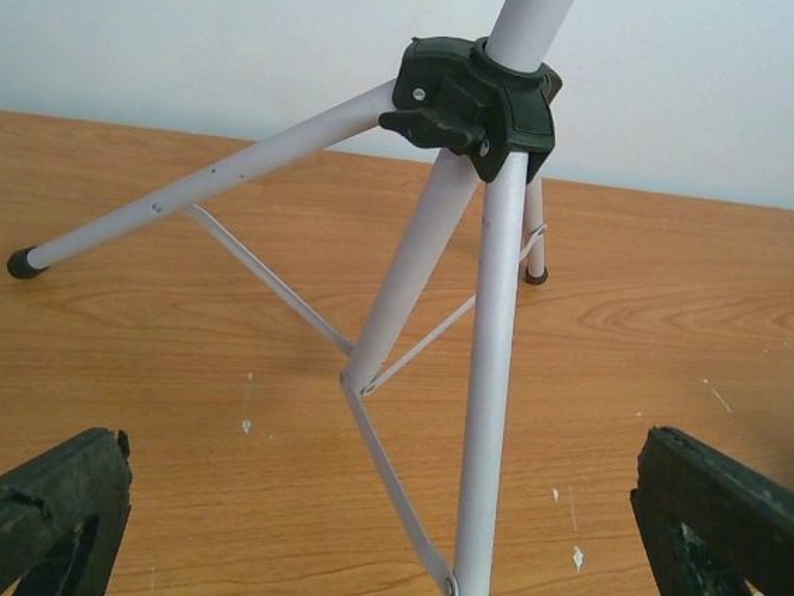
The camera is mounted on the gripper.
how far r the fingers from the tripod leg @ (503, 204)
I need it in cm. -> 10.5
how far left or right do the fingers have to go to be in line with the black plastic hub @ (458, 101)
I need it in cm. Count left as positive. -> -2.5
Along the line the hand is pointing, how far ahead of the fingertips does the black plastic hub @ (458, 101) lie, in cm? -> 10.8
